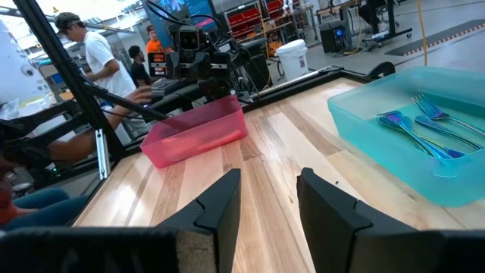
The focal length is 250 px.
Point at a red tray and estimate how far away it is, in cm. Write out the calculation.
Position in the image: (209, 126)
Opposite edges: (143, 151), (243, 114)
Apparent span = sqrt((243 - 143)^2 + (151 - 114)^2) = 107 px
True span: about 25.0 cm
Depth = focal length * true span / apparent span = 250 * 25.0 / 107 = 58.4 cm
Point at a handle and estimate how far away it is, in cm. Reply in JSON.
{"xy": [464, 123], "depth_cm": 34.8}
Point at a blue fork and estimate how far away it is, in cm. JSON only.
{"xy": [428, 108], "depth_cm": 41.6}
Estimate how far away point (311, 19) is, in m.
4.021
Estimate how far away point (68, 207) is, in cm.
54.7
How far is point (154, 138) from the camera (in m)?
0.681
